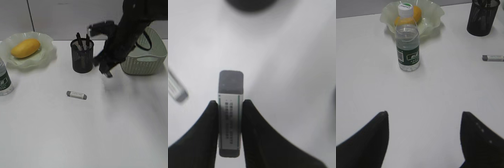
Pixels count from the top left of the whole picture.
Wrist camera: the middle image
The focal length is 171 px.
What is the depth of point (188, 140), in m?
0.073
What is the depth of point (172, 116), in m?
0.213
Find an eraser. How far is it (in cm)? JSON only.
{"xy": [230, 104], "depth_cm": 10.4}
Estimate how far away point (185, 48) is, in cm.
19.8
